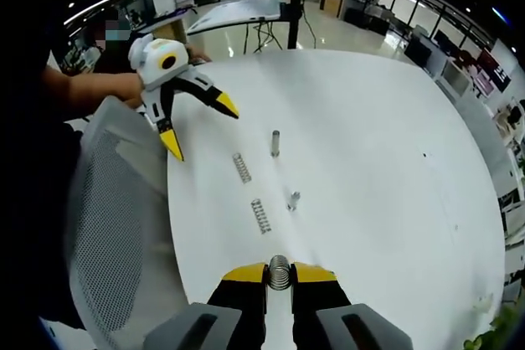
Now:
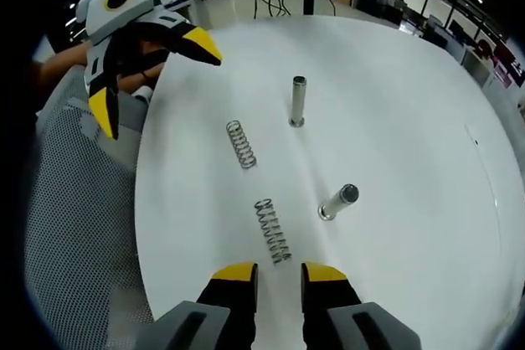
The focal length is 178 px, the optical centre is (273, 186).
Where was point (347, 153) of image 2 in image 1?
[305, 173]
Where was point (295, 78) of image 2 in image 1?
[273, 132]
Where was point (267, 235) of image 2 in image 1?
[258, 219]
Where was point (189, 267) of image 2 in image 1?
[212, 241]
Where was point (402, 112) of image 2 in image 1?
[351, 140]
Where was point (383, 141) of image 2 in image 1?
[331, 163]
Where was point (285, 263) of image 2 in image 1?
[268, 234]
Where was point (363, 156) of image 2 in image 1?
[315, 174]
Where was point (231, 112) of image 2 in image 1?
[234, 145]
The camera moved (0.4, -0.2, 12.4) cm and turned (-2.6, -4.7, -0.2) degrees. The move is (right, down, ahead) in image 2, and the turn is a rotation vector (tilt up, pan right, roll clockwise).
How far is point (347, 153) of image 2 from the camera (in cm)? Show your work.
Match in image 1: (305, 173)
Lens distortion: too large to triangulate
Depth by eye ~ 16.6 cm
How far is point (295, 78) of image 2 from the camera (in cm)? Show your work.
Match in image 1: (273, 132)
Lens distortion: too large to triangulate
Depth by eye ~ 12.8 cm
